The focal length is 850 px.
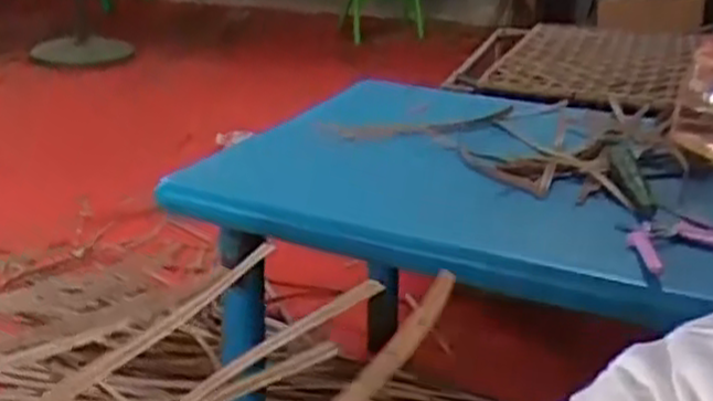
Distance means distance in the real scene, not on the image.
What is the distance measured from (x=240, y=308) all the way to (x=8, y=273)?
2.937 ft

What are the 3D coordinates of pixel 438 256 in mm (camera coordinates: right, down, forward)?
(83, 57, 854)

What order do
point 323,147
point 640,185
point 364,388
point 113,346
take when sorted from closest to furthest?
point 364,388 → point 640,185 → point 323,147 → point 113,346

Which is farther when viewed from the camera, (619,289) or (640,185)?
(640,185)

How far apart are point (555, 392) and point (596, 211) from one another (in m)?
0.622

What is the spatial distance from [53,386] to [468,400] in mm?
716

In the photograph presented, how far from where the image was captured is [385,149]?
1093 millimetres

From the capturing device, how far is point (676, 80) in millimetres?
1213

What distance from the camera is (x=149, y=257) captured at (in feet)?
6.132

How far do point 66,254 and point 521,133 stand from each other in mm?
1209

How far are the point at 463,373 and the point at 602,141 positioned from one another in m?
0.559

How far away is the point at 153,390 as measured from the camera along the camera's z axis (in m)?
1.414

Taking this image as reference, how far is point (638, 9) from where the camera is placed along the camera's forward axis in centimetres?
169.7

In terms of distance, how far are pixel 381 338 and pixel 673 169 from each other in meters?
0.771

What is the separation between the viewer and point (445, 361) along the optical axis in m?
1.416

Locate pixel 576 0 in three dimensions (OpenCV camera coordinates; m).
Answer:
(0.455, -0.412, 1.755)

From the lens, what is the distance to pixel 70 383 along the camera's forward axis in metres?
1.457

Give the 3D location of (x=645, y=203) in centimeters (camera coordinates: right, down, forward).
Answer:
(30.2, 0.4, 88.4)

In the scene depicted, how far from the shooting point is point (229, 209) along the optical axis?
3.209 ft

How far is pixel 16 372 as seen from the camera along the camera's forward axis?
57.50 inches

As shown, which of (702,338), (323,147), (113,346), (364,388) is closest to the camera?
(702,338)

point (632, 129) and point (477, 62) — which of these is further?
point (477, 62)

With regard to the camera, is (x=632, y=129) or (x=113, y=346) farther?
(x=113, y=346)
